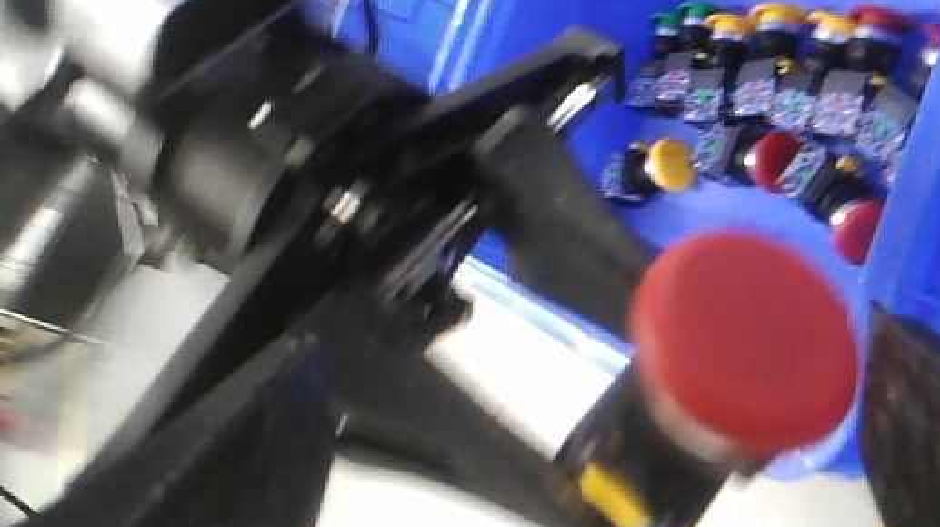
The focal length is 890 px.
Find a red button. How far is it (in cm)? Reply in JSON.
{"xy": [740, 333], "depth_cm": 13.9}
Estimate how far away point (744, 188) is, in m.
0.58
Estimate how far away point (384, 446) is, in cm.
17.5
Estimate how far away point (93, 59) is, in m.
0.18
